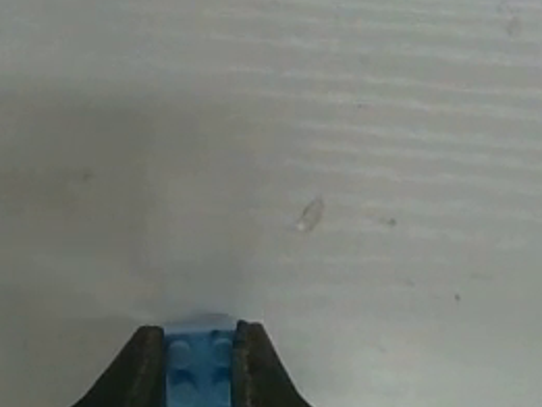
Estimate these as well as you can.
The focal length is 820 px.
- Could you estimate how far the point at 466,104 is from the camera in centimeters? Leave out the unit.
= 15.2
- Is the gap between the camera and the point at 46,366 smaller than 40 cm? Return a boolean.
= True
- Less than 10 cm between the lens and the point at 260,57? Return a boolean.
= False
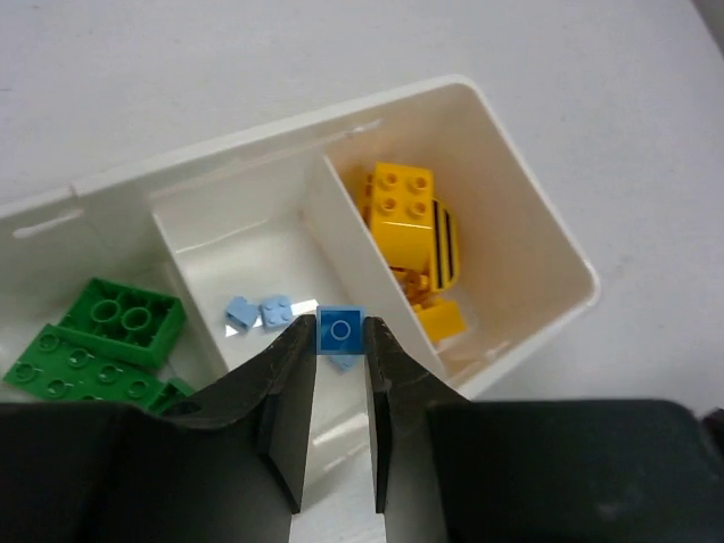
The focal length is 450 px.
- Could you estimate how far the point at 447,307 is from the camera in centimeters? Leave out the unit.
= 25.7
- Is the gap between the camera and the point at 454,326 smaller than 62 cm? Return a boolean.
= True
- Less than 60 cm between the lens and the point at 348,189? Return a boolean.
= True
